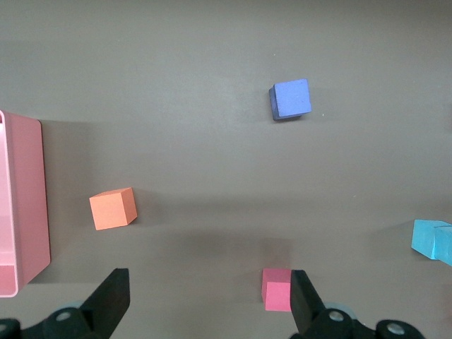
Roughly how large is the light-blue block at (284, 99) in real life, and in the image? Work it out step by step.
Physical size ≈ 7.0 cm
Opposite edges: (270, 102), (309, 96)
Apparent size = √((309 - 270)² + (102 - 96)²) = 39 px
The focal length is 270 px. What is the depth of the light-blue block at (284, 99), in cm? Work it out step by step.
Distance = focal length · physical size / apparent size = 270 · 7.0 / 39 = 48.5 cm
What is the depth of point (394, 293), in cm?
58.7
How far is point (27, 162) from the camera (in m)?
0.49
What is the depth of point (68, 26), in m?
0.52
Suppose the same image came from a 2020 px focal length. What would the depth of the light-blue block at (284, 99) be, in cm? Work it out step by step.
Distance = focal length · physical size / apparent size = 2020 · 7.0 / 39 = 362.6 cm
